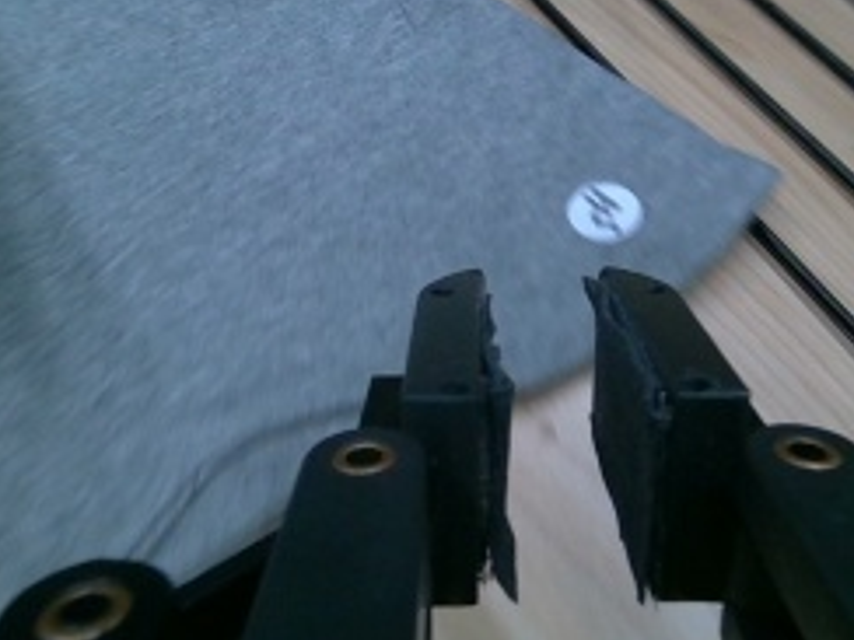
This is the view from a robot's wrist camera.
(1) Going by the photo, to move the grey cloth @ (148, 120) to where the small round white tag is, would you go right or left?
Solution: Right
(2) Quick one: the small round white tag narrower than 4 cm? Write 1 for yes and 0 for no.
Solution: 1
